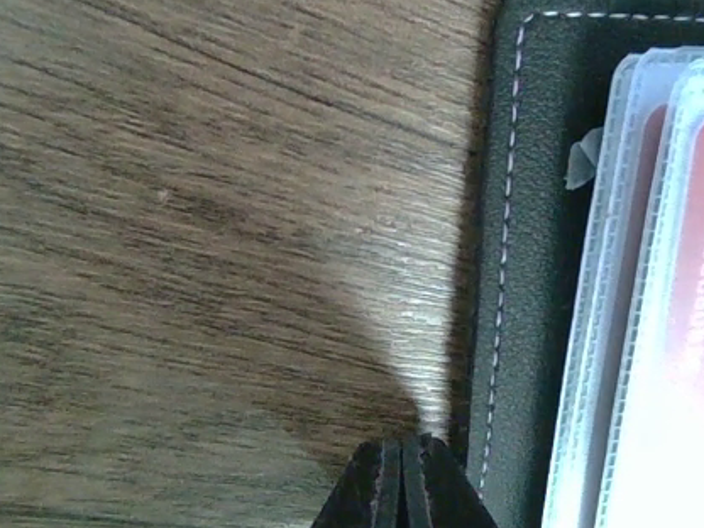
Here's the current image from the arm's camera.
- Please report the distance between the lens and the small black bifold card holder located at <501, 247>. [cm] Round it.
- Close to 8 cm.
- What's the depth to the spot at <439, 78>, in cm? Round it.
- Roughly 8 cm from the viewpoint.
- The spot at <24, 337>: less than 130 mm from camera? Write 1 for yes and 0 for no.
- 1
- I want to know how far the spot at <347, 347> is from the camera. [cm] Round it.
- The spot at <347, 347> sits about 9 cm away.
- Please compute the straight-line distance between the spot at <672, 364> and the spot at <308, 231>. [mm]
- Roughly 48 mm in a straight line.
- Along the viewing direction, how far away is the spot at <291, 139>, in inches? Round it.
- That's 3 in.
